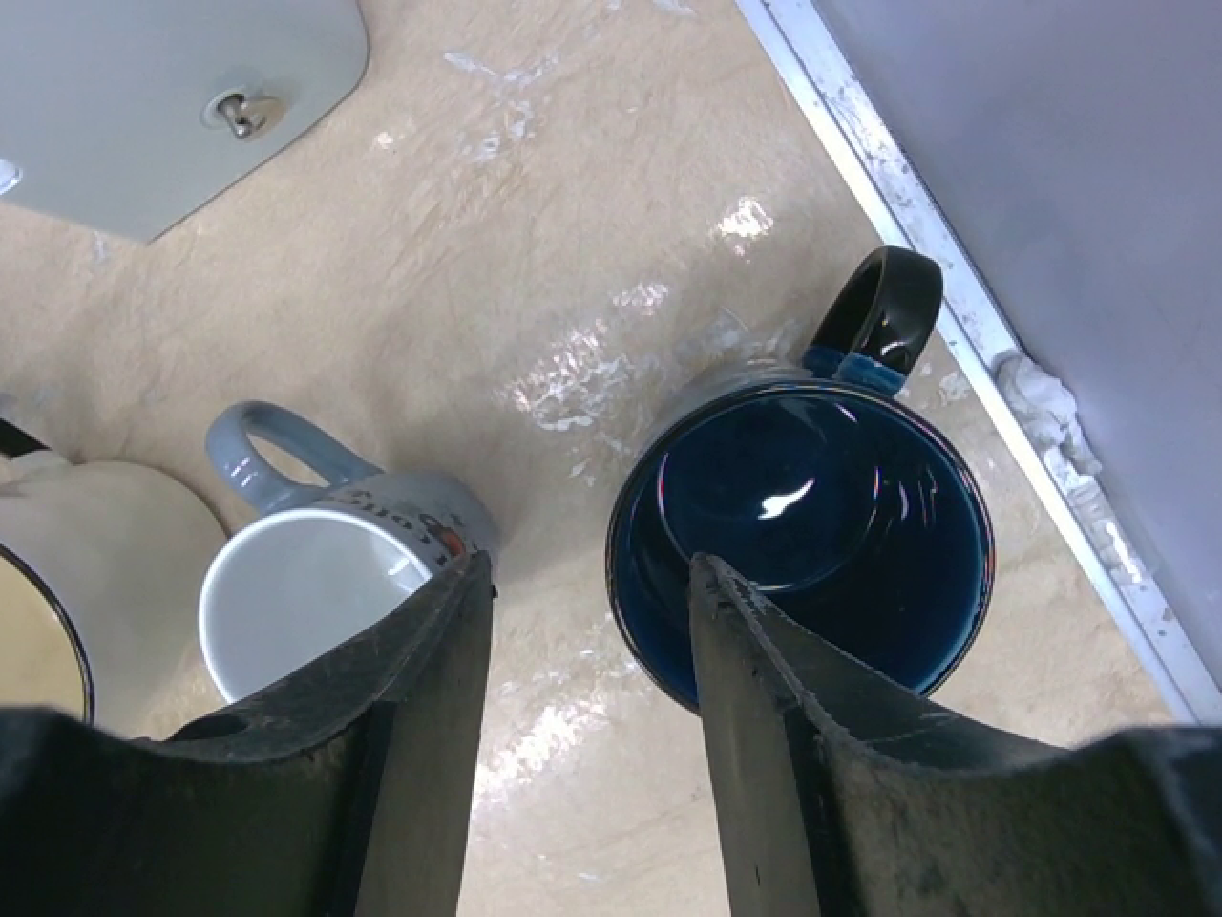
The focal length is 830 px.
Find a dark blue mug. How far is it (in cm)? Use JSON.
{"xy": [797, 478], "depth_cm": 27.2}
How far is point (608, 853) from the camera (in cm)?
31.5
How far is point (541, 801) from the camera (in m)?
0.313
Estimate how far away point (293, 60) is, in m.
0.230
